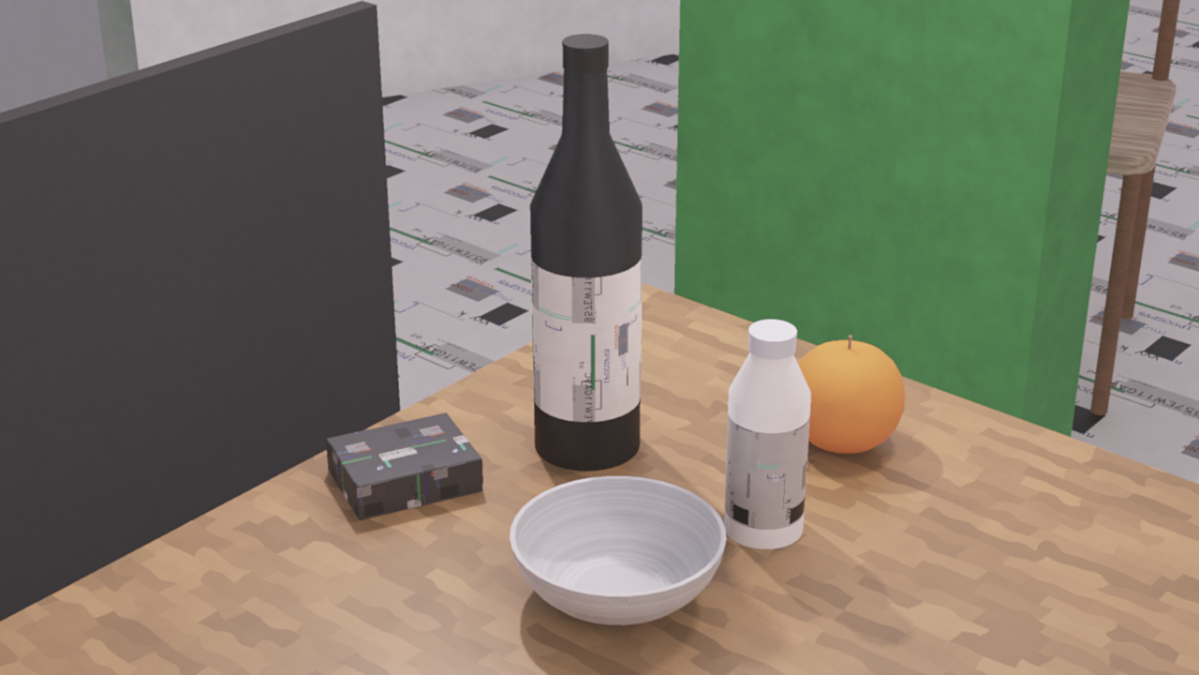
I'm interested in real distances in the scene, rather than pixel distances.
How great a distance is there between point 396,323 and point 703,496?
2.158 meters

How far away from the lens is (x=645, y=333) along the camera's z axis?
4.848ft

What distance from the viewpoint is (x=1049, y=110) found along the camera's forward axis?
226.4 cm

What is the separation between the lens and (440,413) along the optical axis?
1.308 meters

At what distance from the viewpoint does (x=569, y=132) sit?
1.202 metres

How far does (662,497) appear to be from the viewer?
1192 millimetres

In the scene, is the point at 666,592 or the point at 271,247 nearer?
the point at 666,592

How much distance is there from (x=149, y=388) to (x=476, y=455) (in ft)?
1.517

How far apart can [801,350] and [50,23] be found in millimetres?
1271

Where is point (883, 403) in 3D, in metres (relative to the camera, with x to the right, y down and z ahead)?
(0.197, 0.046, 1.271)

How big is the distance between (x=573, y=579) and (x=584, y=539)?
35mm

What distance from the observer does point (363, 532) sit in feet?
4.010

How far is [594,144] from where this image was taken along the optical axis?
1202 millimetres

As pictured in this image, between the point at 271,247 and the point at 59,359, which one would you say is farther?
the point at 271,247

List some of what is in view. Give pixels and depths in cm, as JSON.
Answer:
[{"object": "bottle", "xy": [767, 442], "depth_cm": 116.7}]

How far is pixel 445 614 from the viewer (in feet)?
3.741

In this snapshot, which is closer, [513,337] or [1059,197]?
[1059,197]

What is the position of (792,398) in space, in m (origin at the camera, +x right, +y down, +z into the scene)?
(0.122, 0.039, 1.160)
